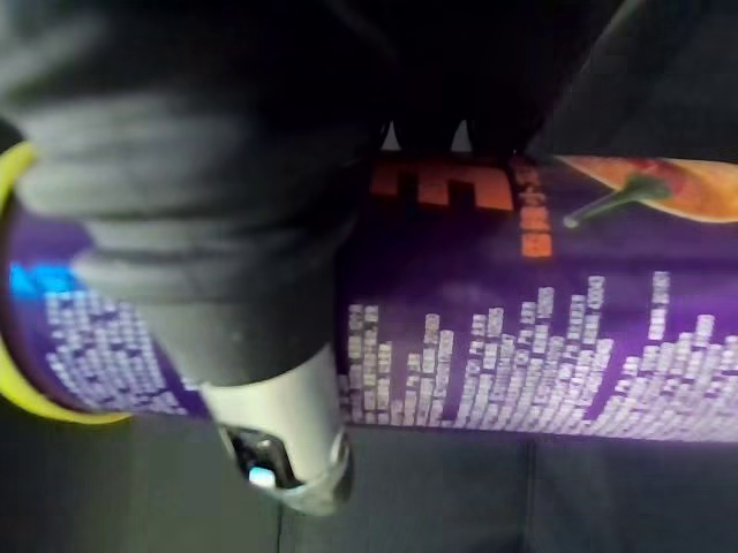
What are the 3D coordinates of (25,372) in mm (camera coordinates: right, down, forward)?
(-74, 18, 77)

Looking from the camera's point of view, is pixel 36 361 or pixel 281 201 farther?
pixel 36 361

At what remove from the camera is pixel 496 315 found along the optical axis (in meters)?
0.067

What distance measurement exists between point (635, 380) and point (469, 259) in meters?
0.042

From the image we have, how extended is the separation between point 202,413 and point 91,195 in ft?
0.185

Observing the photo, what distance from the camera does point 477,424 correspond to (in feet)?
0.258

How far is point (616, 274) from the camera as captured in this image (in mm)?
67

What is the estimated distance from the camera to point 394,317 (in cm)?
7.0

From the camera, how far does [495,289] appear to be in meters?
0.067

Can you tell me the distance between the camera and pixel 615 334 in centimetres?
6.8

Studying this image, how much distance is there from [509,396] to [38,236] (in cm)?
10.1

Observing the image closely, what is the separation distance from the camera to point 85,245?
0.069 m

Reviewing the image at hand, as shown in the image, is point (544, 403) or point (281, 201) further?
point (544, 403)

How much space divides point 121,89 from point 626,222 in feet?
0.287

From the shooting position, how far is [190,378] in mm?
62

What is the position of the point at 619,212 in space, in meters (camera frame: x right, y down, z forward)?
(0.054, -0.016, 0.072)

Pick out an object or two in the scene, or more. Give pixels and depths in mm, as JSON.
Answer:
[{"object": "purple can", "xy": [519, 347], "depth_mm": 69}]
